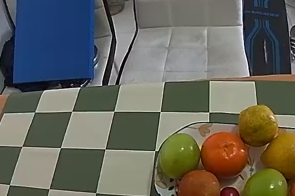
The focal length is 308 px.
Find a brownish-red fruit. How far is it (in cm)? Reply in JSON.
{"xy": [198, 191], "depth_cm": 36.7}
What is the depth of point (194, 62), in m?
1.003
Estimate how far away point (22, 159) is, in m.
0.484
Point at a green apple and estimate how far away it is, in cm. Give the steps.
Pixel: (180, 155)
Endpoints: (158, 167), (197, 144)
Apparent size = sqrt((197 - 158)^2 + (167 - 144)^2) = 45 px
Real size: about 6.0 cm
Depth = focal length * real size / apparent size = 308 * 6.0 / 45 = 41.1 cm
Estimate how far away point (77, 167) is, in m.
0.467
